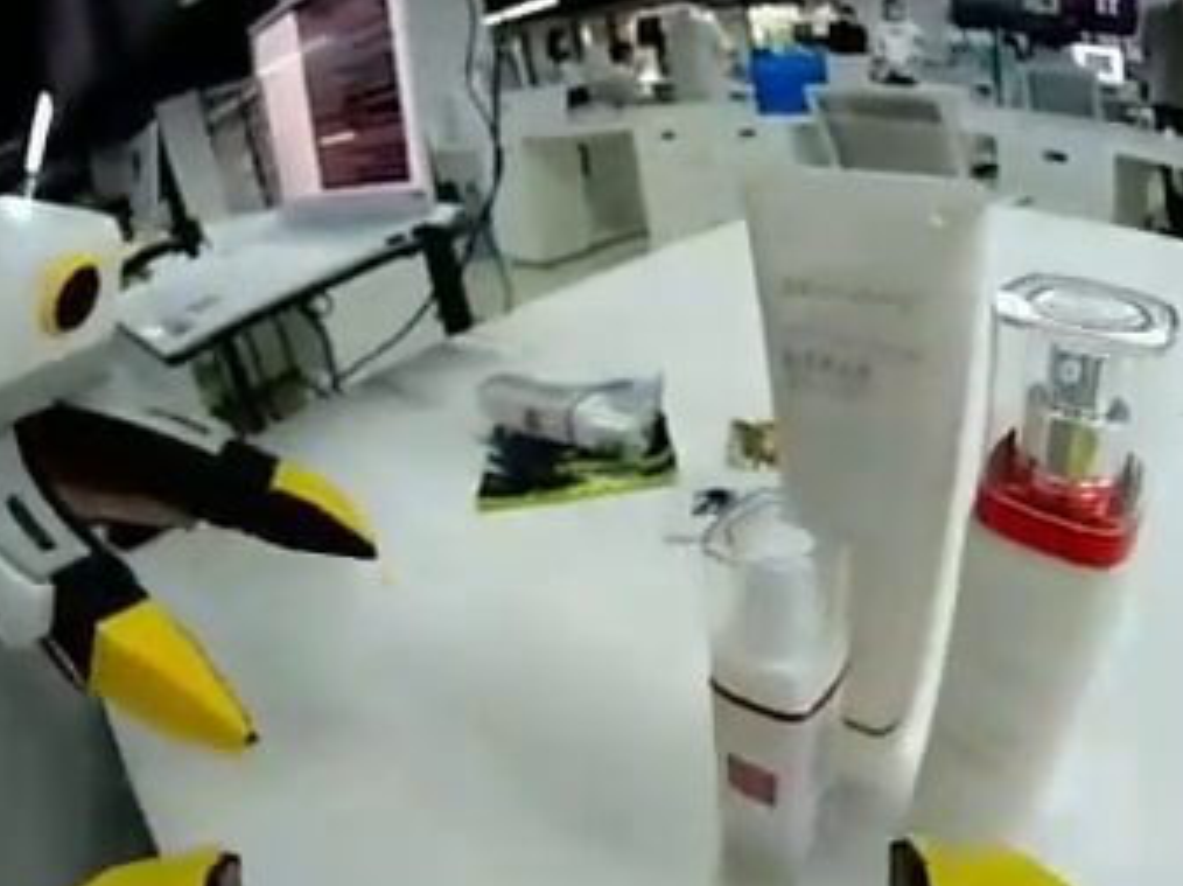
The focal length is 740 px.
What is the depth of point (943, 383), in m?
0.14
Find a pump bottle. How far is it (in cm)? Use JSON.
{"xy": [1034, 583], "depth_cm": 13.5}
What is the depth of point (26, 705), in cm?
29.2
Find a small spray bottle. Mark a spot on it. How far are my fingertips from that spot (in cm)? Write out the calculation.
Where the fingertips would meet: at (626, 835), depth ≈ 12.8 cm
Small spray bottle: at (771, 691), depth ≈ 15.9 cm
Forward = object depth - fingertip depth = 15.9 - 12.8 = 3.1 cm
Right of the fingertips ≈ 3.5 cm
Down from the fingertips ≈ -2.0 cm
Total distance = √(forward² + right² + down²) = √(3.1² + 3.5² + (-2.0)²) = 5.1 cm
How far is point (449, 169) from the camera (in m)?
0.57
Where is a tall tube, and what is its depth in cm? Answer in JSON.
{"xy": [869, 439], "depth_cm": 16.3}
